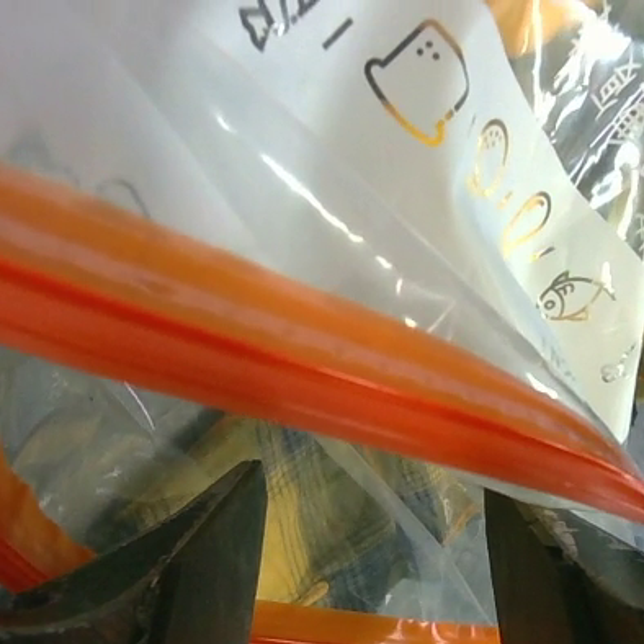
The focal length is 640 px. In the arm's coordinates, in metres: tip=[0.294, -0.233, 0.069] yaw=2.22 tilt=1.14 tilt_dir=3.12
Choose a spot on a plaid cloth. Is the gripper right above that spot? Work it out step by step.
Plaid cloth: at (334, 546)
Going straight down, the gripper lands at: (218, 449)
Gap right in the image ≈ 0.049 m
Gap up in the image ≈ -0.041 m
Image right, in the arm's axes = (cos(yaw), sin(yaw)) = (cos(2.22), sin(2.22)) = (-0.605, 0.797)
Image up, in the arm's axes = (-sin(yaw), cos(yaw)) = (-0.797, -0.605)
Move = gap right × image right + gap up × image up = 0.049 × (-0.605, 0.797) + (-0.041) × (-0.797, -0.605) = (0.003, 0.064) m
Goal = tip + move = (0.294, -0.233) + (0.003, 0.064) = (0.297, -0.169) m
Length of the move = √(0.003² + 0.064²) = 0.064 m
Lined up (within 0.02 m)? 0.064 ≥ 0.02, so no
